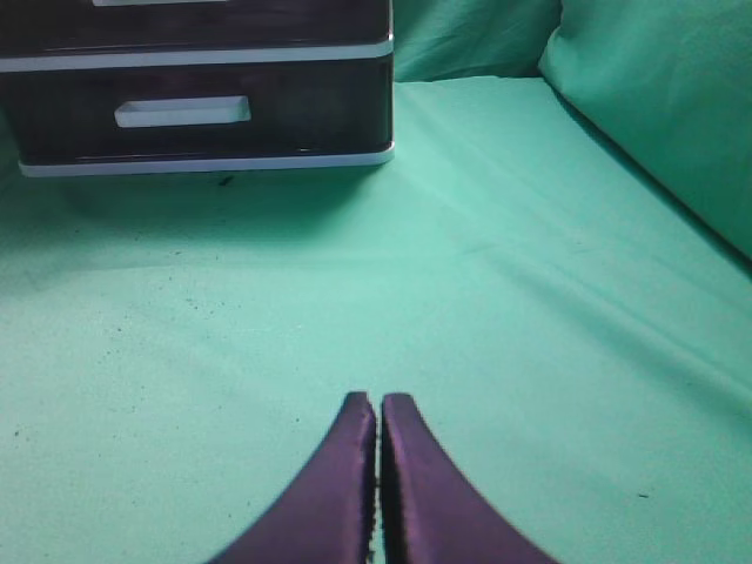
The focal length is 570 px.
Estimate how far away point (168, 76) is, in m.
0.456
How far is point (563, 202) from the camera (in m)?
0.456
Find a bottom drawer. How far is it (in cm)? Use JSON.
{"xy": [201, 112], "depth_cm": 45.6}
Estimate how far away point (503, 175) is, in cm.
49.4
